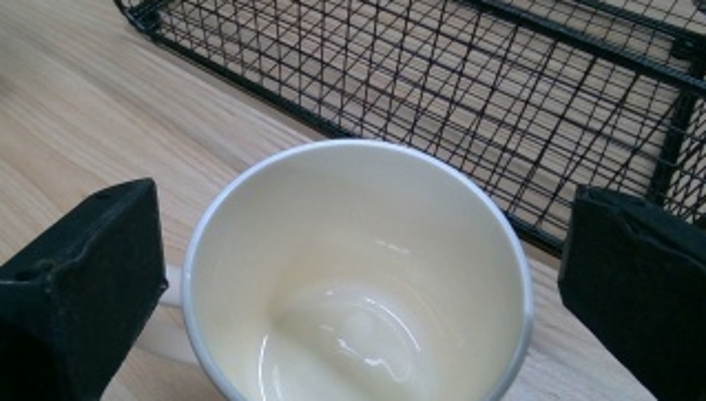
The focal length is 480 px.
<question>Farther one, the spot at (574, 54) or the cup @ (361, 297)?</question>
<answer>the spot at (574, 54)</answer>
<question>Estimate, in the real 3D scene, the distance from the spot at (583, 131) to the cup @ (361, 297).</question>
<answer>approx. 16.9 cm</answer>
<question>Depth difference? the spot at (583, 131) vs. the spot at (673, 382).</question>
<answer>approx. 19.4 cm</answer>
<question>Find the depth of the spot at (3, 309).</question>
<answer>approx. 5.7 cm</answer>
